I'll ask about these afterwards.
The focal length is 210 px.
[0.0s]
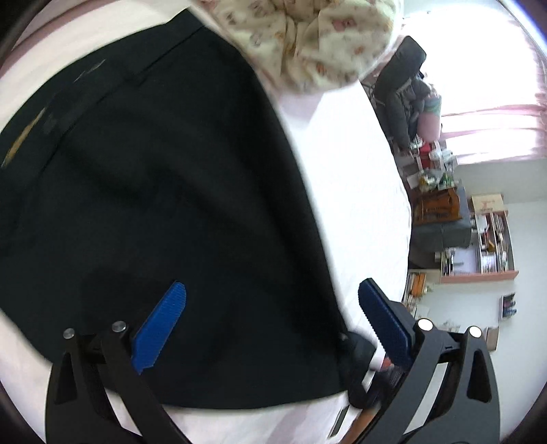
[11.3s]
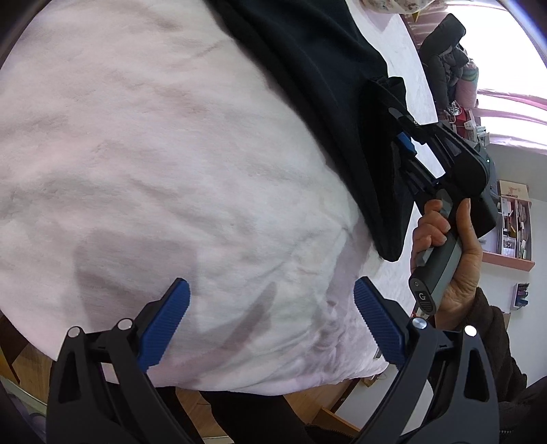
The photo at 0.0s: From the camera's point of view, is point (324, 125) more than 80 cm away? Nope
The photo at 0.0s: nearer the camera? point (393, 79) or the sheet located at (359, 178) sheet located at (359, 178)
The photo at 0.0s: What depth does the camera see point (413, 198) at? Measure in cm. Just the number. 193.7
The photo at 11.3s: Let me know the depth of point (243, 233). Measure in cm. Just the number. 17.1
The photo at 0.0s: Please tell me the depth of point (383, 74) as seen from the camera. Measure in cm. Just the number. 110.1
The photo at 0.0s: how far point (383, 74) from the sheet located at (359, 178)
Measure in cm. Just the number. 126.8
